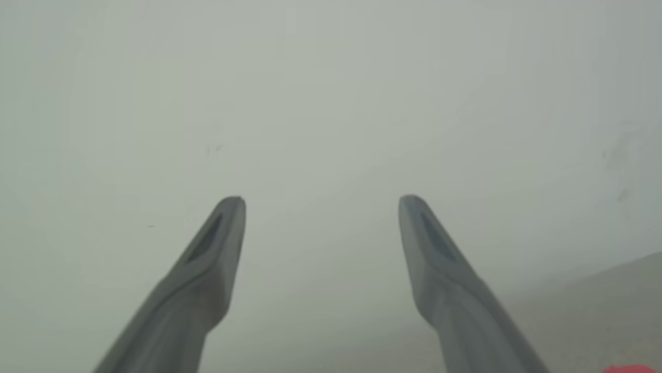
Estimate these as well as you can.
**depth of the spot at [528, 60]
[a] 121.8 centimetres
[b] 62.9 centimetres**
[b]

**What's the spatial distance between the spot at [512, 226] and the spot at [590, 363]?
[a] 19.9 centimetres
[b] 99.3 centimetres
[c] 34.0 centimetres
[d] 58.1 centimetres**
[c]

**Find the distance between the spot at [544, 337] and the camera.
[a] 27.4 centimetres
[b] 17.8 centimetres
[c] 42.2 centimetres**
[c]

**Guess how far the spot at [512, 226] is from the lens.
[a] 15.0 centimetres
[b] 7.0 centimetres
[c] 32.0 centimetres
[d] 68.3 centimetres**
[d]

**Is the spot at [590, 363] out past 49 centimetres from the camera?
[a] No
[b] Yes**
[a]

**Of the spot at [521, 57] and the spot at [52, 100], is the latter farther from the camera?
[a] Yes
[b] No**
[b]

